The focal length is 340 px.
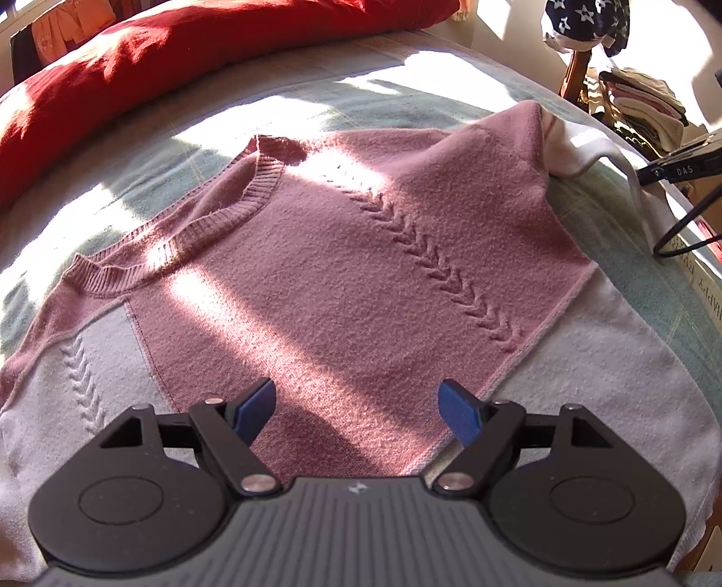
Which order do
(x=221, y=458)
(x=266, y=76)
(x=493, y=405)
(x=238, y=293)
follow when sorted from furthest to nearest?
1. (x=266, y=76)
2. (x=238, y=293)
3. (x=493, y=405)
4. (x=221, y=458)

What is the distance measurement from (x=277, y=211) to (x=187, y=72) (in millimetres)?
371

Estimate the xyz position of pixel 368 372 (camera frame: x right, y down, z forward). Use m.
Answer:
(0.006, 0.034, 0.170)

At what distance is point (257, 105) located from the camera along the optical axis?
0.335 metres

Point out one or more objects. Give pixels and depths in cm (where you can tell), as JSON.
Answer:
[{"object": "red quilt", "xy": [149, 59], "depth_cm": 31.3}, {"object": "black cable", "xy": [682, 226]}]

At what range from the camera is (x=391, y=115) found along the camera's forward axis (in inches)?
12.60

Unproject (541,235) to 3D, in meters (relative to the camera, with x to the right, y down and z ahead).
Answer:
(0.132, -0.050, 0.212)

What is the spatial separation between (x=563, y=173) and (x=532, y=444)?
28.9 centimetres

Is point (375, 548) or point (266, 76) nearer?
point (375, 548)

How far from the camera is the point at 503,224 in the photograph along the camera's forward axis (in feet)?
0.717

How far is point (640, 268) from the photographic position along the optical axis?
0.226m

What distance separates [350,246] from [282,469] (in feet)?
0.446

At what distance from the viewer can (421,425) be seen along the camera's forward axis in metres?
0.157

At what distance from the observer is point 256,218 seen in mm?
229

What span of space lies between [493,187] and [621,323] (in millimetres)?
139

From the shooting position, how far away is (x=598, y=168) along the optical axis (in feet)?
0.986

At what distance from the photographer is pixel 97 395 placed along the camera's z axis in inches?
6.22

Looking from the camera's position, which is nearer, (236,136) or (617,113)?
(236,136)
